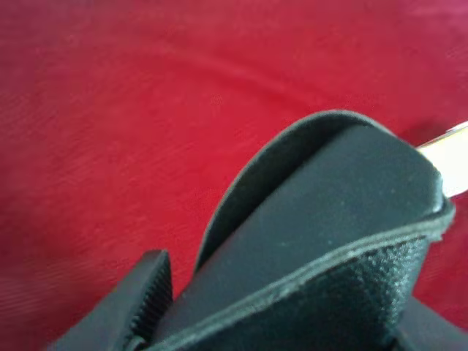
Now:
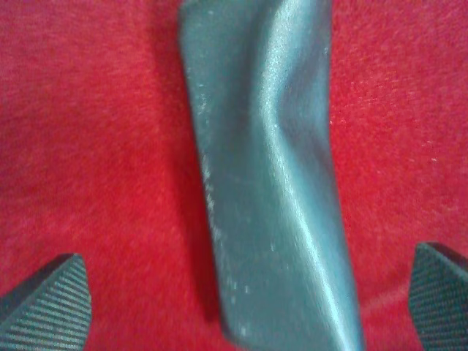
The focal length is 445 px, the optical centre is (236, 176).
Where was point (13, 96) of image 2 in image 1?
out of view
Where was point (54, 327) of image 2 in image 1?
on the gripper
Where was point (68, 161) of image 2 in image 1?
out of view
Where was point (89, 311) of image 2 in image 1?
on the gripper
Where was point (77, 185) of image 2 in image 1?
out of view
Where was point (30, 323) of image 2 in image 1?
on the gripper
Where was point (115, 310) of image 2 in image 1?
out of view
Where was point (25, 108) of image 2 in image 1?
out of view
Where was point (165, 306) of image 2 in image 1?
out of view
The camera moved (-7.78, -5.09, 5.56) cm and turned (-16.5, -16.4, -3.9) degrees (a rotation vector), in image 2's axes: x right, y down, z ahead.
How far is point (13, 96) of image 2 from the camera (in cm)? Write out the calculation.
Same point in image 1: out of view, so can't triangulate
Depth by eye ≈ 21.2 cm
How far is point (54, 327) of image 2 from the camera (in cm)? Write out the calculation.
Same point in image 1: it moves with the camera, so can't triangulate
Depth by eye ≈ 10.0 cm
